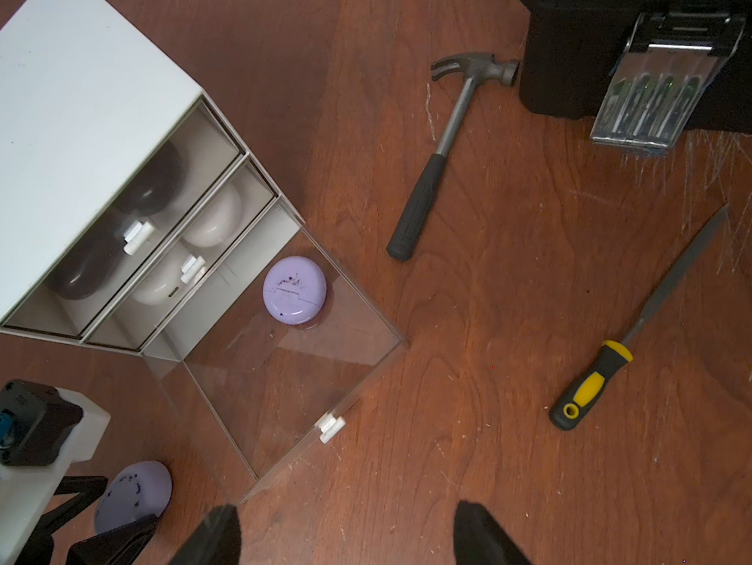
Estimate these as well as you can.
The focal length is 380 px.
Prompt: Looking at the wrist camera feed, what's the up/down separation between the toolbox at (707, 47) and the gripper's pointing line? [centimeters] A rough figure will do. Tell me briefly.
Response: 11 centimeters up in the tool frame.

Prompt: What lateral correction lines the TCP up with the toolbox at (707, 47)? [centimeters] A rough figure will do. Tell me briefly.
Response: Something like 18 centimeters right.

Prompt: How far does the arm still need to advance before the fingertips are even with the toolbox at (707, 47)? [centimeters] A rough figure will do. Tell me briefly.
Response: Roughly 17 centimeters ahead of the tips.

